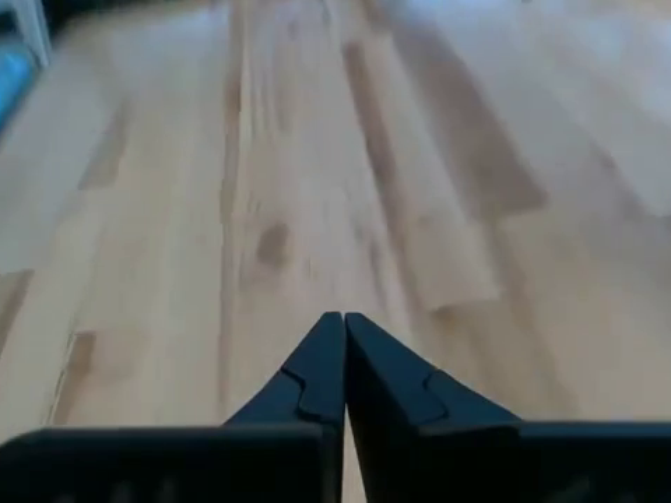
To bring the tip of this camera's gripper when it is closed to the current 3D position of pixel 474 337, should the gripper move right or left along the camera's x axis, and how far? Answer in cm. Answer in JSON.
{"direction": "right", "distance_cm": 5.8}

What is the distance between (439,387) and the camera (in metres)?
0.07

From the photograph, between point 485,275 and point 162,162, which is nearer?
point 485,275

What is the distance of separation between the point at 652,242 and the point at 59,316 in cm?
30.9

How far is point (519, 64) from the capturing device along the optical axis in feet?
1.10

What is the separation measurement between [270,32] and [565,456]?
1.515ft

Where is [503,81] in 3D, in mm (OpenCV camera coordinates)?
(117, -119, 324)

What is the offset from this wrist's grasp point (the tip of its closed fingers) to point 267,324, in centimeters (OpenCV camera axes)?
(-3.7, 1.7, 11.3)

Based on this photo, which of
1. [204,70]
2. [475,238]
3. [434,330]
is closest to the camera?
[434,330]

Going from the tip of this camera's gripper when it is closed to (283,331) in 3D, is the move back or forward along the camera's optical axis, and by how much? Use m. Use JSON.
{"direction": "forward", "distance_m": 0.109}

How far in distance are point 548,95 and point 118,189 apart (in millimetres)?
300

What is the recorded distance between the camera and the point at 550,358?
0.19m

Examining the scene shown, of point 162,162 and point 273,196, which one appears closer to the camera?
point 273,196

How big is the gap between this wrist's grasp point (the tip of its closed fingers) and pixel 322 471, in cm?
7.5

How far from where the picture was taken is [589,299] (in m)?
0.21

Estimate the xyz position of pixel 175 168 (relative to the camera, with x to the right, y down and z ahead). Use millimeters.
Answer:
(-114, -59, 315)

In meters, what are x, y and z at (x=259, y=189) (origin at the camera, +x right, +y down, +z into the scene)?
(-0.049, -0.040, 0.288)

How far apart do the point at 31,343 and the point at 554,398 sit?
0.26 meters

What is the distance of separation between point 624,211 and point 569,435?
0.24m

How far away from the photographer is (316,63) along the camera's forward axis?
379 mm

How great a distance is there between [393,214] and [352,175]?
43 millimetres

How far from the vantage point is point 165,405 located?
20.1 centimetres

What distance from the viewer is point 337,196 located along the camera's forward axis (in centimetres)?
27.3

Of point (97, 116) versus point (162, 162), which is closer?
point (162, 162)

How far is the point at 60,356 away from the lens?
8.86 inches

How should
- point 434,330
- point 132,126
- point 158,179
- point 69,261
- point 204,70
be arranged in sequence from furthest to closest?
1. point 204,70
2. point 132,126
3. point 158,179
4. point 69,261
5. point 434,330

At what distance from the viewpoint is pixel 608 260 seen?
22.0 centimetres
